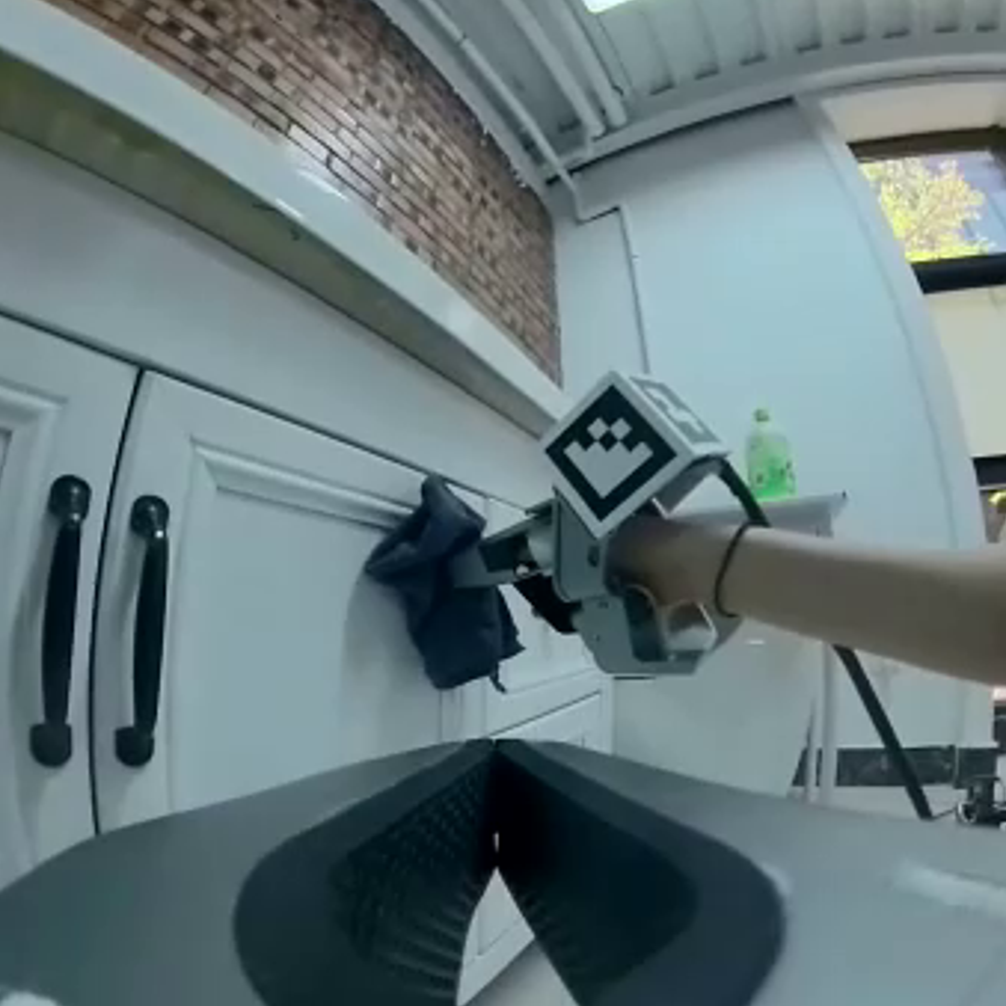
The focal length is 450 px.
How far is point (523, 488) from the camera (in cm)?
47.4
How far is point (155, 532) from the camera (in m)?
0.164
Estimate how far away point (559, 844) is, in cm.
8.5
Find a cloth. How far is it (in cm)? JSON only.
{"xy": [464, 633], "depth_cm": 32.2}
